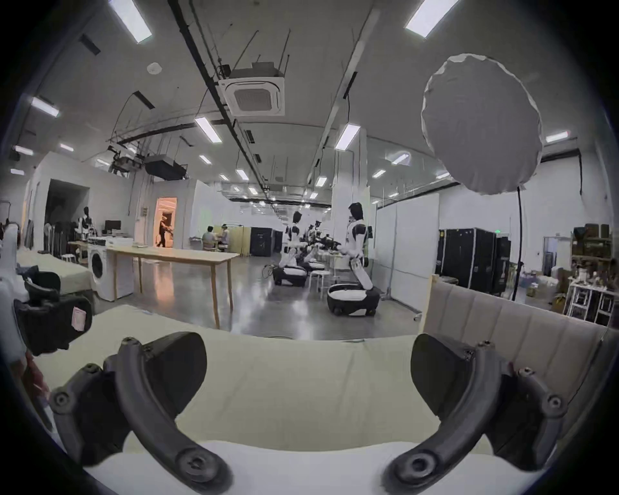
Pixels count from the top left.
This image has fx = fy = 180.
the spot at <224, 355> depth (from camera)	0.66 metres
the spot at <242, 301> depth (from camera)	2.67 metres
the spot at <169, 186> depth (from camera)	5.75 metres
